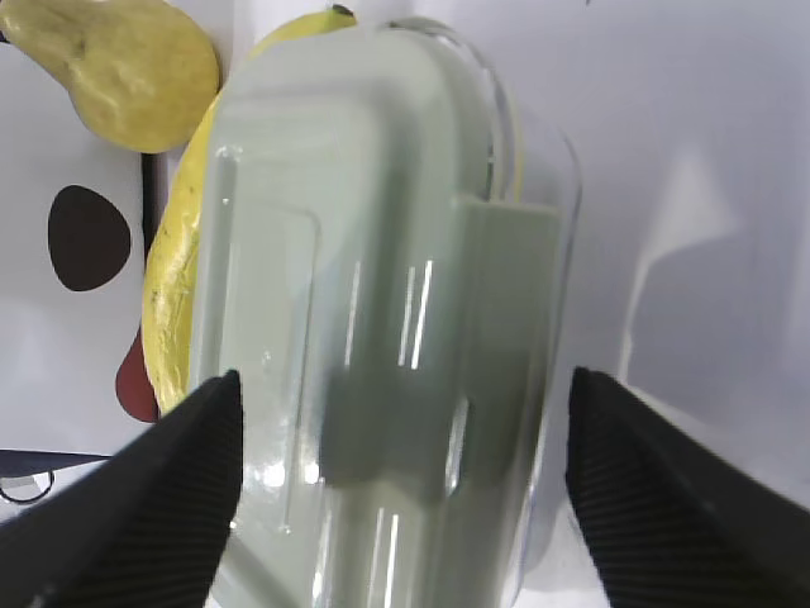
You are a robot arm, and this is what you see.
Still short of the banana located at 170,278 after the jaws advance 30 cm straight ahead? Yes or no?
no

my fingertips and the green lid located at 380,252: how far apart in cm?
3.6 cm

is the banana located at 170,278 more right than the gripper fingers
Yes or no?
no

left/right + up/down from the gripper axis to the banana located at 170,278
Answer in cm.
9.0 cm to the left and 2.9 cm down

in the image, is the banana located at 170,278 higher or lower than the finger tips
higher

